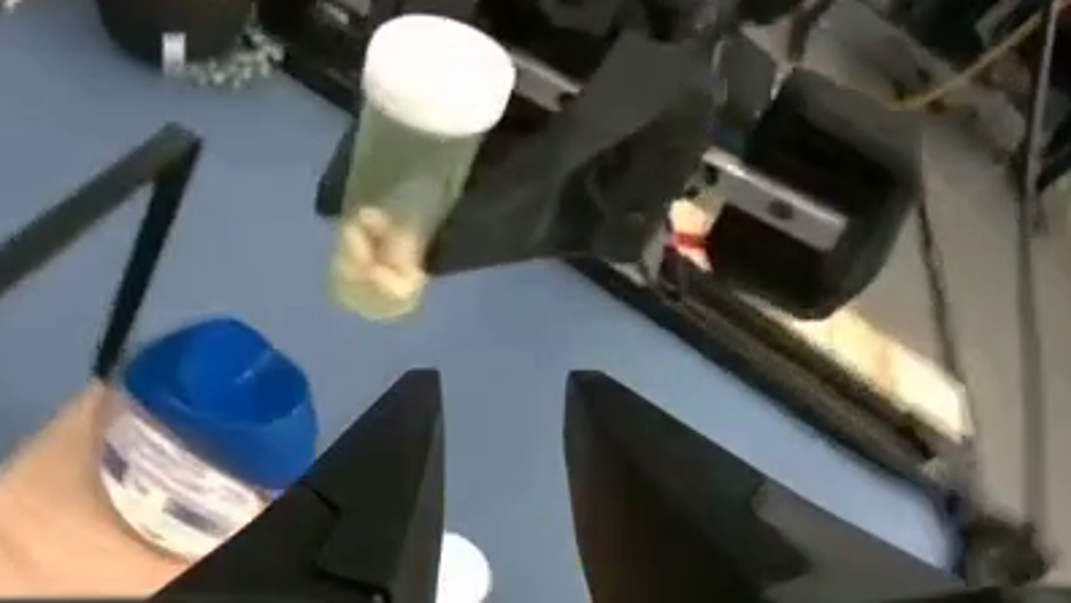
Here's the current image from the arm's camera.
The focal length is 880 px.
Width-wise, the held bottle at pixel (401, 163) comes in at 2.3 centimeters.
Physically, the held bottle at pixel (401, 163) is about 6.0 centimeters in length.
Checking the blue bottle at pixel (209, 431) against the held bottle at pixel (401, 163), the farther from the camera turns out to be the blue bottle.
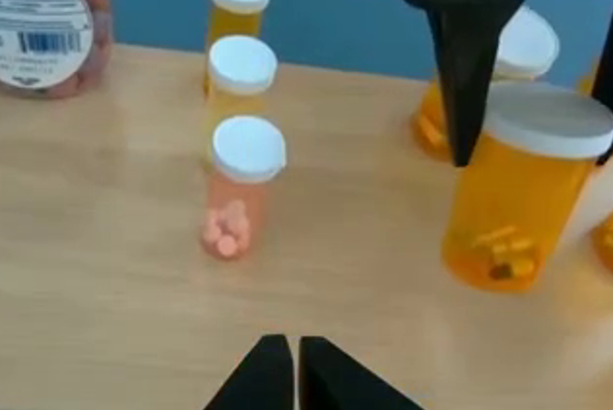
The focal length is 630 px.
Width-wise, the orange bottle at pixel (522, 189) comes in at 3.7 centimeters.
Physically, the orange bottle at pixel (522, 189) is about 7.8 centimeters in length.
